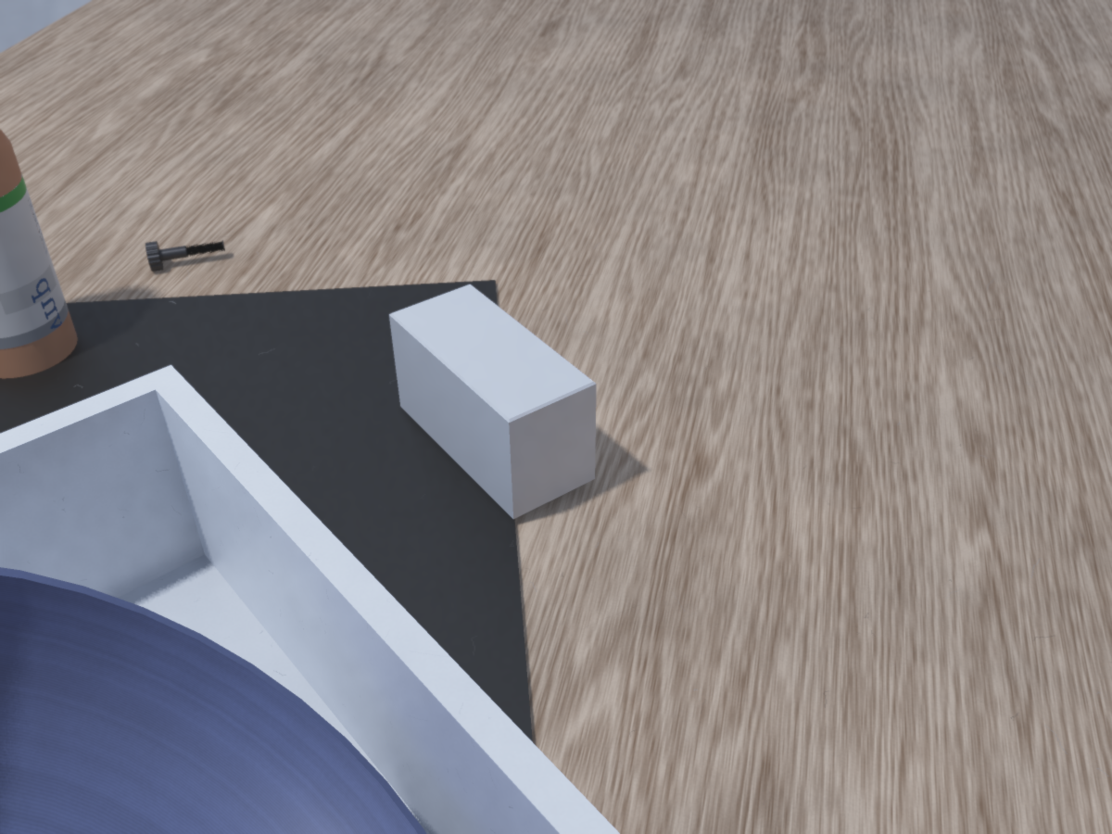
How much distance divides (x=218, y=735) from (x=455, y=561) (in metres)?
0.125

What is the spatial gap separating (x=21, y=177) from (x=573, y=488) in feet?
0.847

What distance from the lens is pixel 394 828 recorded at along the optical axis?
260 mm

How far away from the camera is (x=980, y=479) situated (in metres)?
0.415

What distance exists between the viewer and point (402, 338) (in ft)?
1.375

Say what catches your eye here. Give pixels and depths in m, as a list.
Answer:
- bolt [177, 252]: 0.541 m

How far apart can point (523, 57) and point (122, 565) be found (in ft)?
1.720

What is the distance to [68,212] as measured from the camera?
594 mm

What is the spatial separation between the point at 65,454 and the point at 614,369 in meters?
0.229

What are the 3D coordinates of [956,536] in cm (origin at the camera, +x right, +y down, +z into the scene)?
(14.4, 4.3, 39.1)

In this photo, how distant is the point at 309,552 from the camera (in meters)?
0.280

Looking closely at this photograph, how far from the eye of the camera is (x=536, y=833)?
9.00 inches

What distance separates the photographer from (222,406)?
452 mm

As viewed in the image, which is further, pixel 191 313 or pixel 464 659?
pixel 191 313

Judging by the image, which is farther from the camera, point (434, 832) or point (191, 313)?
point (191, 313)

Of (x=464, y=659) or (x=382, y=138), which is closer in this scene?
(x=464, y=659)

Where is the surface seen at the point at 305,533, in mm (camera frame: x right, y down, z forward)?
(-66, 31, 286)

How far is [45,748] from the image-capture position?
0.822 ft
